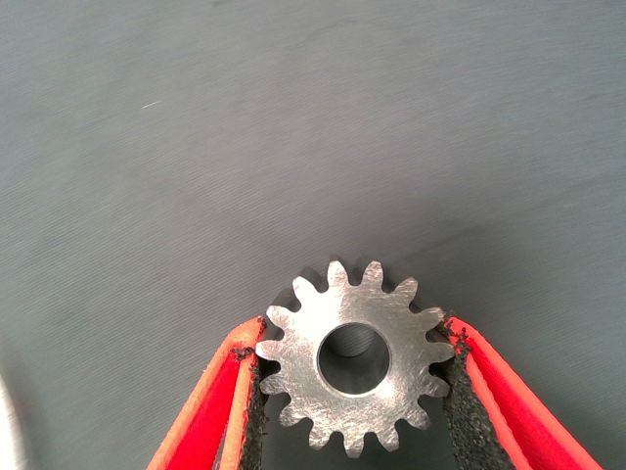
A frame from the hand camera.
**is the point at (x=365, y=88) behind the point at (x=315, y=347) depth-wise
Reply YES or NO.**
YES.

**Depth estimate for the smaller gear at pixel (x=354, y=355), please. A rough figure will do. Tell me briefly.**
Looks like 0.09 m.

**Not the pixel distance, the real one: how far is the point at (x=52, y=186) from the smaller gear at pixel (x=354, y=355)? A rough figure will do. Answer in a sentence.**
It comes to 0.10 m.

